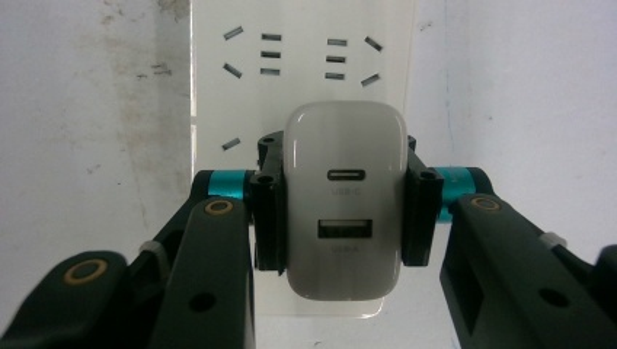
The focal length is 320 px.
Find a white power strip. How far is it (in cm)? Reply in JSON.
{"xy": [288, 54], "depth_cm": 12.2}
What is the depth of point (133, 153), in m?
0.154
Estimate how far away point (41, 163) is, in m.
0.152
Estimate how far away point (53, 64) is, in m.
0.144
